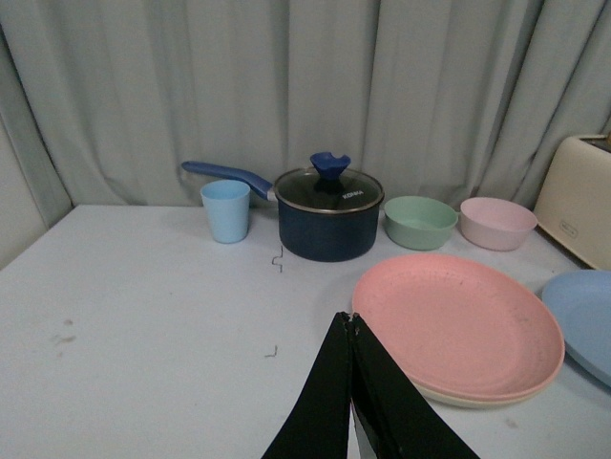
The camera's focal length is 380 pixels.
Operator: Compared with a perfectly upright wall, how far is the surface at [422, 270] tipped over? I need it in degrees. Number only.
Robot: 49
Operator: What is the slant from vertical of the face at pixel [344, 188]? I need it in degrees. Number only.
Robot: 85
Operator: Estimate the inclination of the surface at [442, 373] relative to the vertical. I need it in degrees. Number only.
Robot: 89
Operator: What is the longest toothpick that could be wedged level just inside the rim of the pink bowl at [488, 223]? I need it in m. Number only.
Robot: 0.119
